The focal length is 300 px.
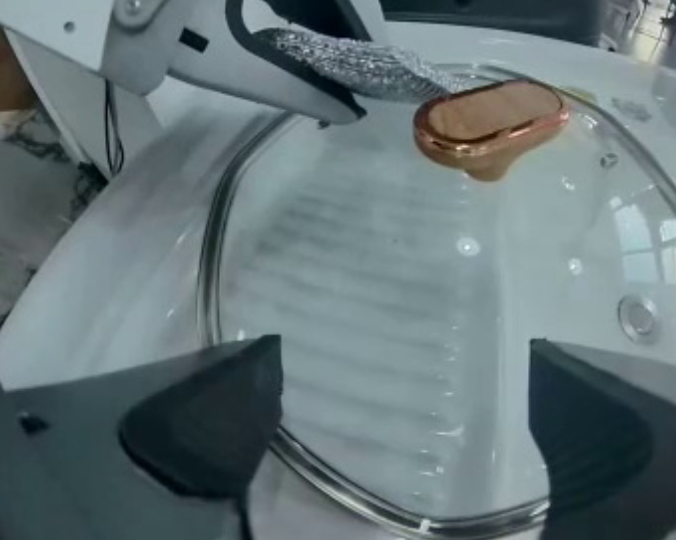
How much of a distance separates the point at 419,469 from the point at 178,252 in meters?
0.177

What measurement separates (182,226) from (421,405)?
178 millimetres

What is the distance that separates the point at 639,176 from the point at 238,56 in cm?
26.8

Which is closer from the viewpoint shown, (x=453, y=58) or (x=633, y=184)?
(x=633, y=184)

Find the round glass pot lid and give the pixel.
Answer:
(457,293)

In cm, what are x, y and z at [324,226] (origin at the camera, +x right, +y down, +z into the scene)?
(-1.0, -2.9, 20.5)

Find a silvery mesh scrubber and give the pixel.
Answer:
(357, 62)

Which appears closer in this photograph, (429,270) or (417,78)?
(417,78)

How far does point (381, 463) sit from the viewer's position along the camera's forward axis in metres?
0.126

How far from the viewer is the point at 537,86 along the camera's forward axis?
0.284ft

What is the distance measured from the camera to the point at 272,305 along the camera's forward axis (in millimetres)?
176

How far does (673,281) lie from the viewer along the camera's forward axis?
11.6 cm

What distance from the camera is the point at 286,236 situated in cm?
20.1

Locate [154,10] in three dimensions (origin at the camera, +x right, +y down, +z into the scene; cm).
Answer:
(-7.3, -8.7, 7.8)

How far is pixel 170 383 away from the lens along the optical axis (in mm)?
62

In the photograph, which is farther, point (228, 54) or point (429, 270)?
point (429, 270)

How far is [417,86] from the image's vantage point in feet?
0.338

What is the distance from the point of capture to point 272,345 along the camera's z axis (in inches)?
3.75

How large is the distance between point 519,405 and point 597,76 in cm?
30.0
